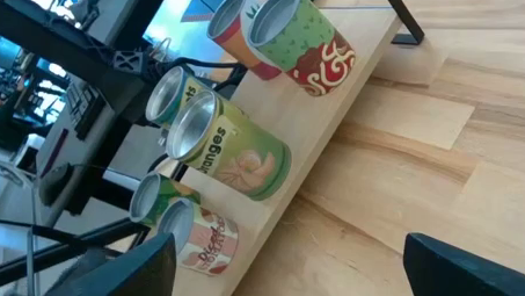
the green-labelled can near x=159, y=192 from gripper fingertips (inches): 13.0
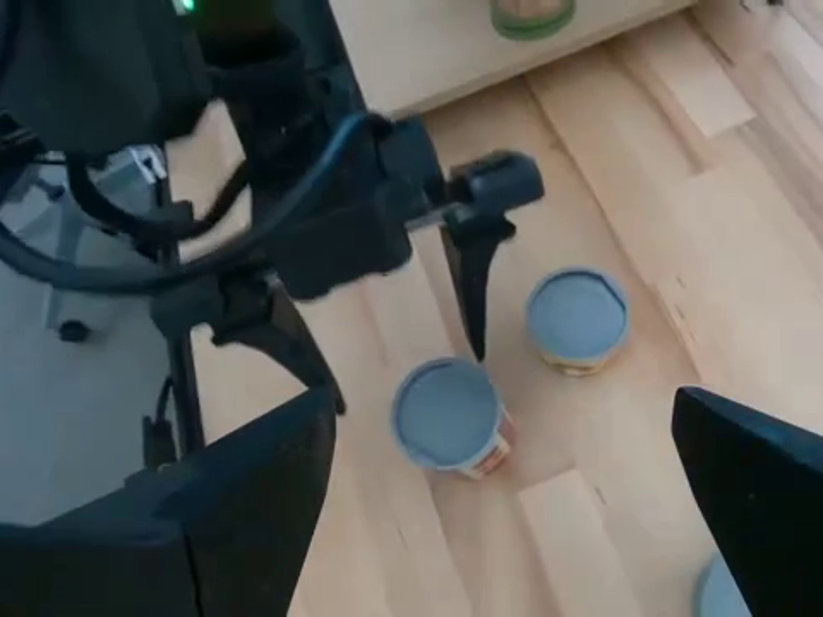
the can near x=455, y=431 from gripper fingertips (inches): 8.2
